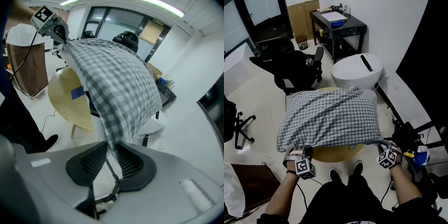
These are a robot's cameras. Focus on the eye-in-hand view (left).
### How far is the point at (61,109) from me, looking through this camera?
0.214 meters

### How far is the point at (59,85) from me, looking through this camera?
0.260 meters

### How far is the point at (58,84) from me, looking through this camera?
0.258 meters

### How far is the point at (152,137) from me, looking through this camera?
0.977 meters

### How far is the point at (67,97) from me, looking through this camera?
0.246 meters

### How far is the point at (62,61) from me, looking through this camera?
1.609 meters

